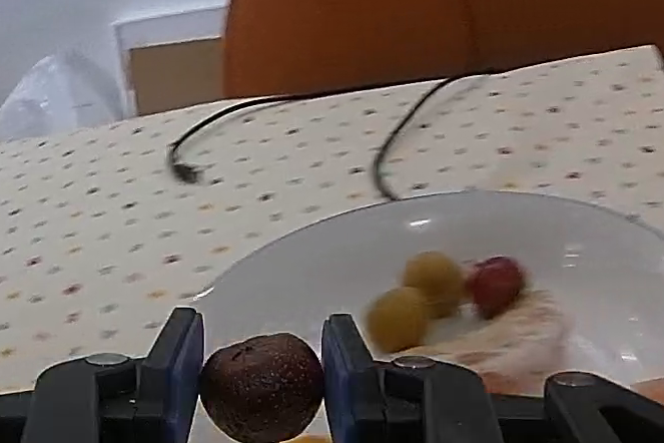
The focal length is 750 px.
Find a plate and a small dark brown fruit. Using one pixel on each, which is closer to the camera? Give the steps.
Plate: pixel (643, 308), depth ≈ 25.5 cm
Small dark brown fruit: pixel (258, 385), depth ≈ 11.6 cm
Comparison: 11.6 < 25.5
Answer: small dark brown fruit
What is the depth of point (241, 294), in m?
0.300
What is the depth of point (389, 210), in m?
0.327
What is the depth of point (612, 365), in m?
0.249
